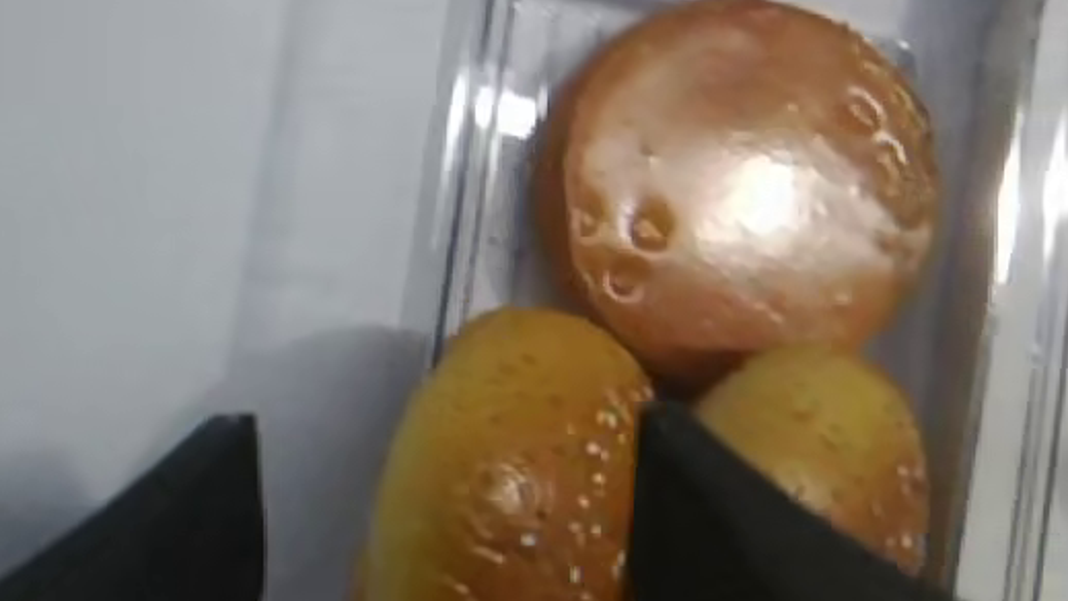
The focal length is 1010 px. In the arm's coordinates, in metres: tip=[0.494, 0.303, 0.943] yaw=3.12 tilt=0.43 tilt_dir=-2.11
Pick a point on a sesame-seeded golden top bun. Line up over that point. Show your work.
Sesame-seeded golden top bun: pixel (501, 573)
Where the gripper would land: (384, 461)
Offset right in the picture ≈ 0.017 m
Offset up in the picture ≈ -0.017 m
Picture right, in the arm's axes = (cos(yaw), sin(yaw)) = (cos(3.12), sin(3.12)) = (-1.000, 0.022)
Picture up, in the arm's axes = (-sin(yaw), cos(yaw)) = (-0.022, -1.000)
Move = offset right * picture right + offset up * picture up = 0.017 * (-1.000, 0.022) + (-0.017) * (-0.022, -1.000) = (-0.017, 0.017) m
Goal = tip + move = (0.494, 0.303) + (-0.017, 0.017) = (0.477, 0.320) m
Length of the move = sqrt((-0.017)^2 + 0.017^2) = 0.024 m
Lined up already (within 0.02 m)? 0.024 >= 0.02, so no
